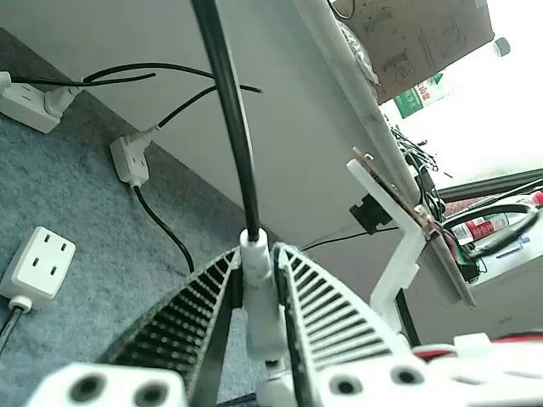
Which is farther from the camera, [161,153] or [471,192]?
[471,192]

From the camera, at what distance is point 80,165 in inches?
15.54

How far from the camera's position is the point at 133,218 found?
42.3 cm

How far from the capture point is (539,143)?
3.004 feet

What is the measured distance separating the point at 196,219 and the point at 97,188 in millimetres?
161

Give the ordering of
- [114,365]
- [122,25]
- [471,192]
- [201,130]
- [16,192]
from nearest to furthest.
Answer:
1. [114,365]
2. [16,192]
3. [122,25]
4. [201,130]
5. [471,192]

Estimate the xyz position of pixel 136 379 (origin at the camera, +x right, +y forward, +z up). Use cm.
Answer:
(-2.5, 7.2, -3.3)

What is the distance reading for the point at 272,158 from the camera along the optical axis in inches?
22.69

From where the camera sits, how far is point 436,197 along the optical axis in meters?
0.759

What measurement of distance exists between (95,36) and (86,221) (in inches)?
7.74

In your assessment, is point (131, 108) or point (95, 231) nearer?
point (95, 231)

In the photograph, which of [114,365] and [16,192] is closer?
[114,365]

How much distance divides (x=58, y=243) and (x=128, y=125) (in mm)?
241

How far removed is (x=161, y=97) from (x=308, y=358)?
0.444m

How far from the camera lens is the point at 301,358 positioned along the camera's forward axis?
0.285 feet

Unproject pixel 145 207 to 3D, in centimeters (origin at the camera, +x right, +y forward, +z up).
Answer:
(-14.3, 43.5, -0.3)

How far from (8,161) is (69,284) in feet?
0.383

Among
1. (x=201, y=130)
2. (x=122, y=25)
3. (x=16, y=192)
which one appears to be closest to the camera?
(x=16, y=192)

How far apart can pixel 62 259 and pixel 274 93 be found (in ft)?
1.065

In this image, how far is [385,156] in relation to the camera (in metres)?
0.574

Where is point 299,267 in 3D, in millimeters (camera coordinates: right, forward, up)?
(9, 119, -20)

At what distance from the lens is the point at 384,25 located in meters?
0.492

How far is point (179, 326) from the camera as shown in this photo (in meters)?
0.093
